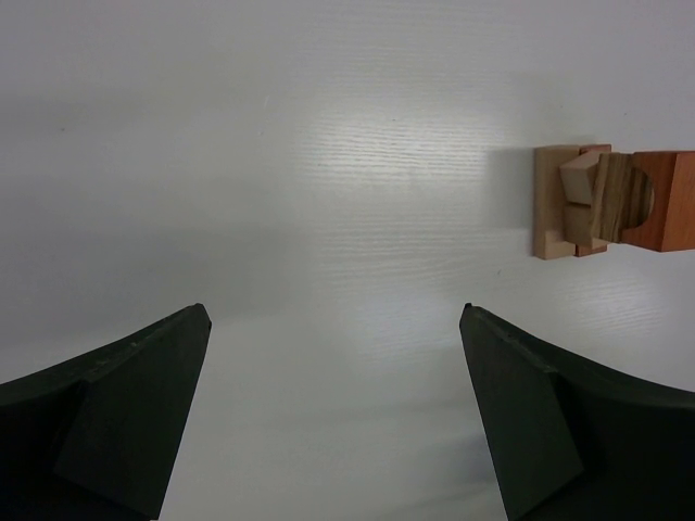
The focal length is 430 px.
### How far is the reddish-brown arch-shaped wood block near (667, 230) from where the fingertips are? Reply in plain English.
Around 0.226 metres to the reddish-brown arch-shaped wood block near (667, 230).

